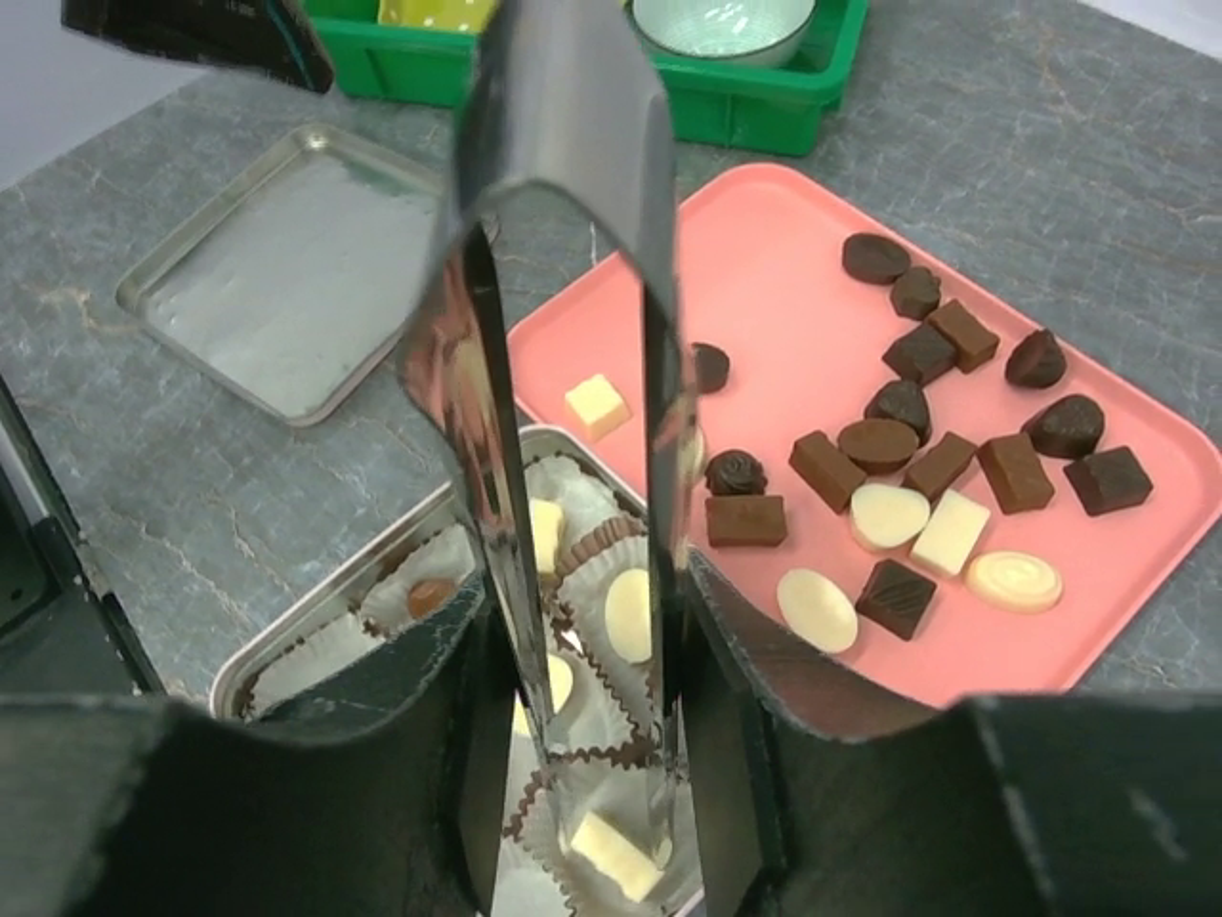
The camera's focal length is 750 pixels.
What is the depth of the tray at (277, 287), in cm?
49.3
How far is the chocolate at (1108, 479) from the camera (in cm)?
33.1
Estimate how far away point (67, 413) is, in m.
0.43
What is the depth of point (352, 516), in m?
0.38
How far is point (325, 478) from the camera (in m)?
0.39
